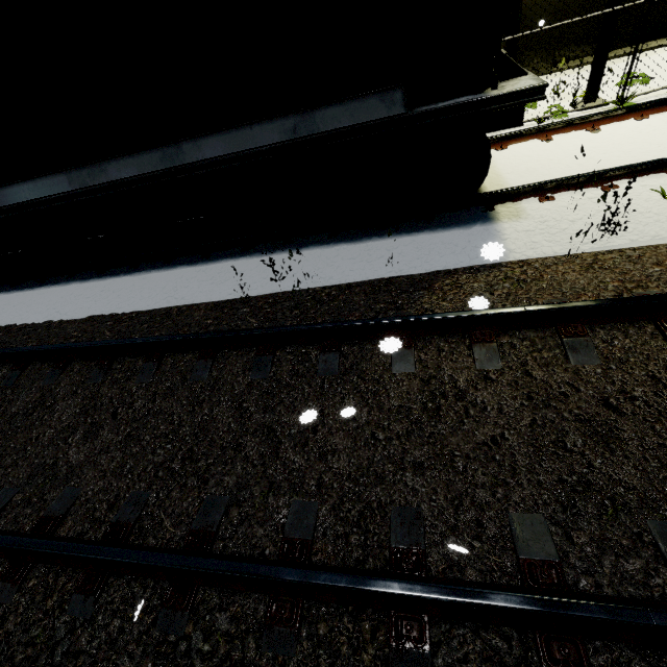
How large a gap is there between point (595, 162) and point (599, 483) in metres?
4.83

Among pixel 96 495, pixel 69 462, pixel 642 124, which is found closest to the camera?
pixel 96 495

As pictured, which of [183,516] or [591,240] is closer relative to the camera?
[183,516]

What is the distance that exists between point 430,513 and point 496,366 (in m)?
1.34

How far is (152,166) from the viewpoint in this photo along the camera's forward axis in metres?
4.36

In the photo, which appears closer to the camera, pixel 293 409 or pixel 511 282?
pixel 293 409

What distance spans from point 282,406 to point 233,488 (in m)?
0.77

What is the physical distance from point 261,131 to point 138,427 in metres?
3.56

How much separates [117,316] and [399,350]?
4.33m

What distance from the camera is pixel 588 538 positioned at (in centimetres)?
191

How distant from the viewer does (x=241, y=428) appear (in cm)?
300

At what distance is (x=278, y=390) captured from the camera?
3215 millimetres

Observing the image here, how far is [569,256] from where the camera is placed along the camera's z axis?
3.75 metres

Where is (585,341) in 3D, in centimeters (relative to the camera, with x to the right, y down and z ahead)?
(209, 6, 277)

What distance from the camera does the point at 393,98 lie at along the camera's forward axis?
3.58m

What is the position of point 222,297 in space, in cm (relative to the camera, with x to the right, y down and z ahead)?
(-157, -51, 473)

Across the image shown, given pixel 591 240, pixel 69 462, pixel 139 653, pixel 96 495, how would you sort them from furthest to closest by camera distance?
pixel 591 240 > pixel 69 462 > pixel 96 495 > pixel 139 653

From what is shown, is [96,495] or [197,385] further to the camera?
[197,385]

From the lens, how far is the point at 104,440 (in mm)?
3275

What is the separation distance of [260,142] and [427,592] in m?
4.49

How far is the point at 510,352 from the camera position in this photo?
9.53 ft

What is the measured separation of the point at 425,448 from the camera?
2.49m

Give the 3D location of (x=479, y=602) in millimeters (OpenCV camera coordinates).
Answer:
(727, 1338, 1656)
